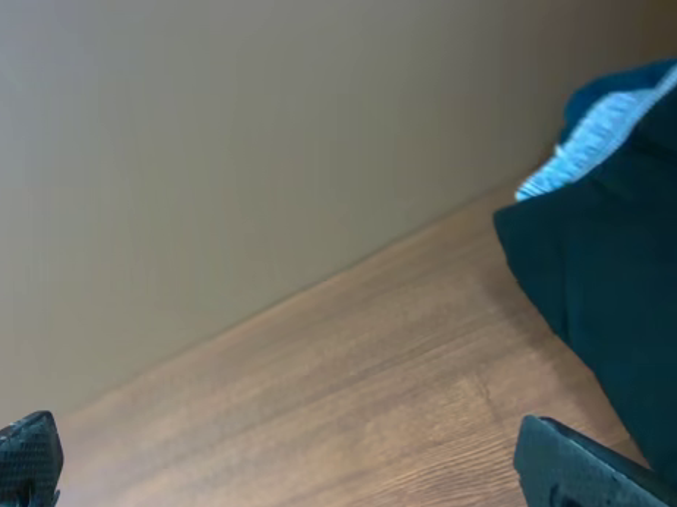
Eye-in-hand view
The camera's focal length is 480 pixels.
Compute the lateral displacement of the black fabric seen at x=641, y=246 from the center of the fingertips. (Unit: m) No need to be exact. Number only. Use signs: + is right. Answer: 0.23
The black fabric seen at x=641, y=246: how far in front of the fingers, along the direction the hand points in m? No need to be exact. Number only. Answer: 0.23
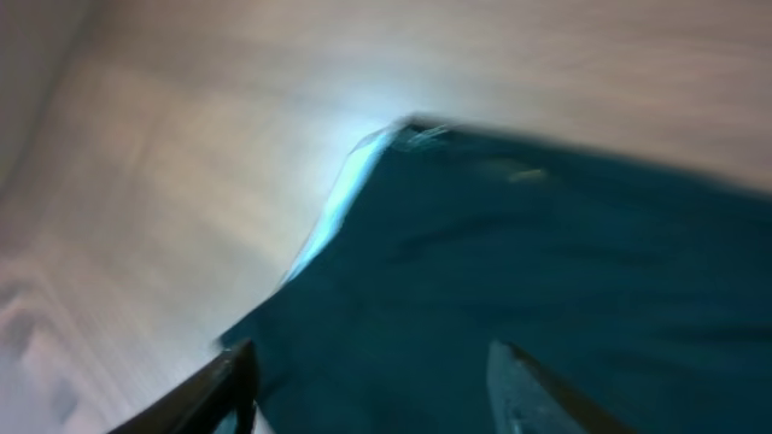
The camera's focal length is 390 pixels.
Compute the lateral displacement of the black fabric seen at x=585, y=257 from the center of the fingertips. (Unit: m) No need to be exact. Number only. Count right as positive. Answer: 0.12
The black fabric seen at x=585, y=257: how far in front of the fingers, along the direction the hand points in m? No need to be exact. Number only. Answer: 0.13
